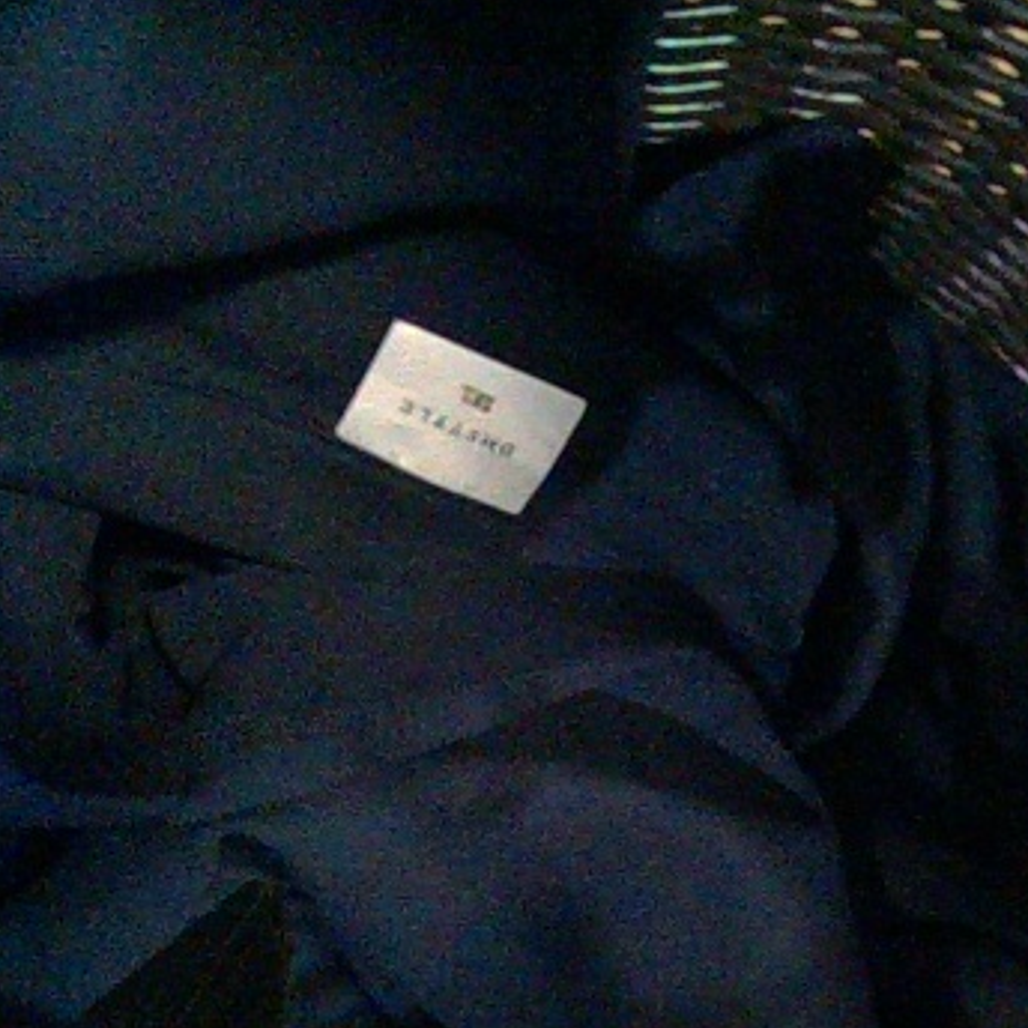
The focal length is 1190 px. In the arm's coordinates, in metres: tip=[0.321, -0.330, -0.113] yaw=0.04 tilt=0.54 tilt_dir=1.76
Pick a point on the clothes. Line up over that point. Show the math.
Clothes: pixel (581, 808)
Where the gripper would land: (740, 774)
Error right in the picture: about -0.026 m
Error up in the picture: about -0.006 m
Picture right, in the arm's axes = (cos(yaw), sin(yaw)) = (cos(0.04), sin(0.04)) = (0.999, 0.040)
Picture up, in the arm's axes = (-sin(yaw), cos(yaw)) = (-0.040, 0.999)
Move = error right * picture right + error up * picture up = -0.026 * (0.999, 0.040) + (-0.006) * (-0.040, 0.999) = (-0.026, -0.007) m
New position = tip + move = (0.321, -0.330) + (-0.026, -0.007) = (0.295, -0.337) m
Length of the move = sqrt((-0.026)^2 + (-0.007)^2) = 0.027 m
Lined up before moving (within 0.02 m)? 0.027 >= 0.02, so no
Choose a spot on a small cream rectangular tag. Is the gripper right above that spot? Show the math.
Small cream rectangular tag: pixel (461, 413)
Where the gripper would land: (740, 774)
Error right in the picture: about -0.050 m
Error up in the picture: about 0.062 m
Picture right, in the arm's axes = (cos(yaw), sin(yaw)) = (cos(0.04), sin(0.04)) = (0.999, 0.040)
Picture up, in the arm's axes = (-sin(yaw), cos(yaw)) = (-0.040, 0.999)
Move = error right * picture right + error up * picture up = -0.050 * (0.999, 0.040) + 0.062 * (-0.040, 0.999) = (-0.052, 0.060) m
New position = tip + move = (0.321, -0.330) + (-0.052, 0.060) = (0.269, -0.270) m
Length of the move = sqrt((-0.052)^2 + 0.060^2) = 0.079 m
Lined up (within 0.02 m)? 0.079 >= 0.02, so no
